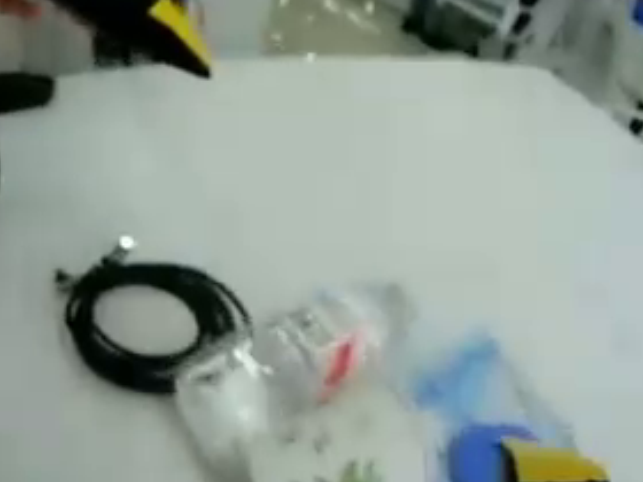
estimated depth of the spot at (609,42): 261.2 cm
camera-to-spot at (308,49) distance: 289.4 cm
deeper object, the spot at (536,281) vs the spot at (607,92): The spot at (607,92)
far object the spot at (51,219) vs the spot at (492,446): The spot at (51,219)
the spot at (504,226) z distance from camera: 48.9 cm
